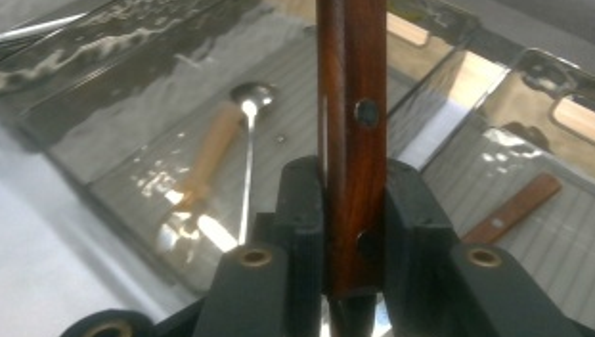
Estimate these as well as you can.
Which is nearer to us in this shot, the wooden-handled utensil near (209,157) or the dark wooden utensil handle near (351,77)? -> The dark wooden utensil handle
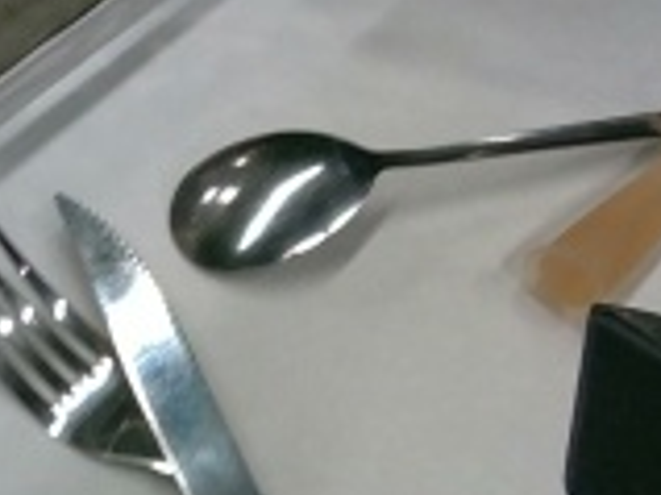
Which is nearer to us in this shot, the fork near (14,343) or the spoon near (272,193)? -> The fork
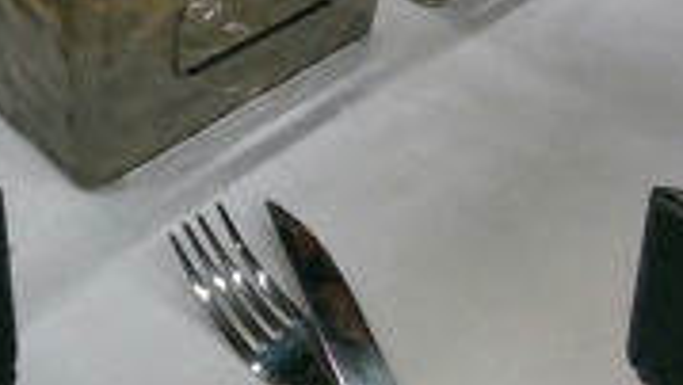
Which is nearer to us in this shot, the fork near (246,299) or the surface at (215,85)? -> The fork near (246,299)
